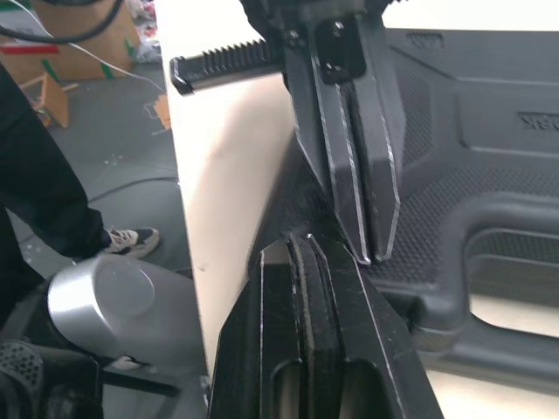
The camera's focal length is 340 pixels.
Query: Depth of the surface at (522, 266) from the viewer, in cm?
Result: The surface at (522, 266) sits about 12 centimetres away.
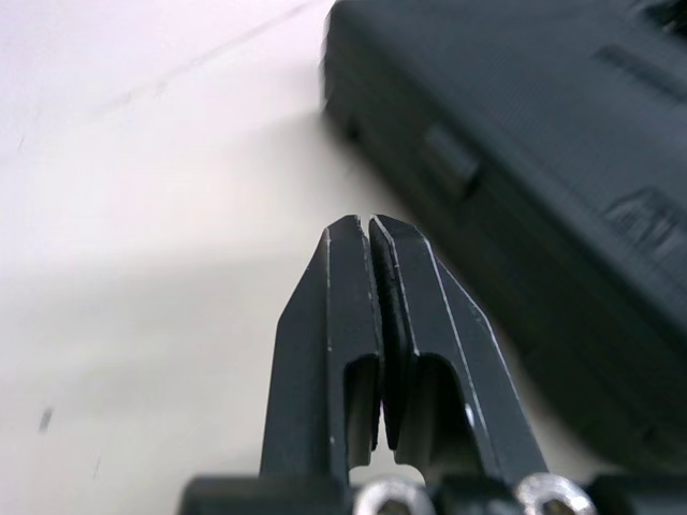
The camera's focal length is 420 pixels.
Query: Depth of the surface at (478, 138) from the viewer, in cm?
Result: The surface at (478, 138) sits about 14 centimetres away.
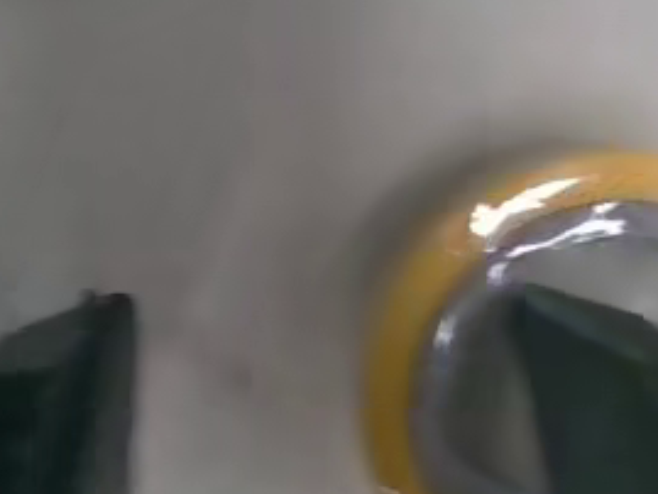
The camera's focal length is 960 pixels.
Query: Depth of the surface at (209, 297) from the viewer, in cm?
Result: The surface at (209, 297) sits about 10 centimetres away.
